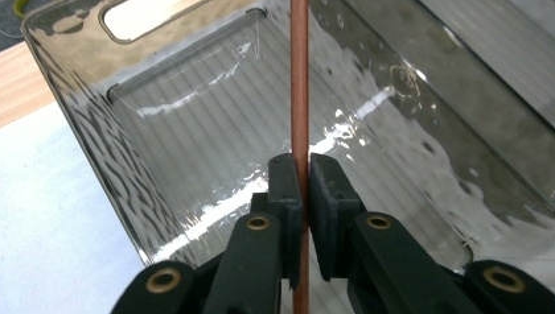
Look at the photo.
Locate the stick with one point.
(299,78)
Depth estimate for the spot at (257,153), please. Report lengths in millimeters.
208 mm
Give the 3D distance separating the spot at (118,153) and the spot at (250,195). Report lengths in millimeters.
86 mm
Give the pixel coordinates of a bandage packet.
not found
